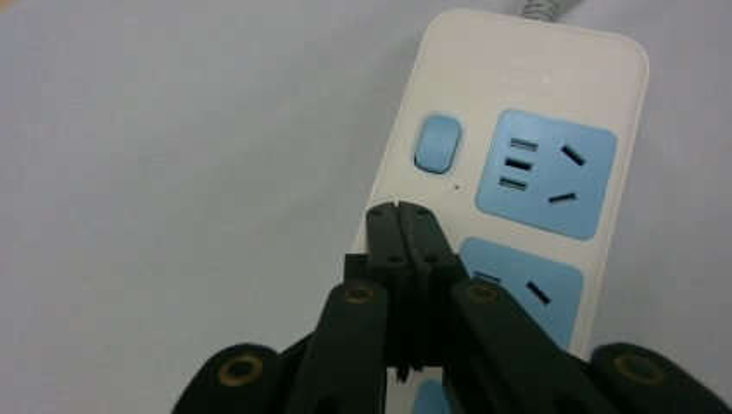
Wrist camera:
1. What gripper opening do I need for the blue switch @ (441, 131)? (in inches)
0.5 in
2. Along whichever side is longest, how long is the blue switch @ (441, 131)? (in inches)
0.7 in
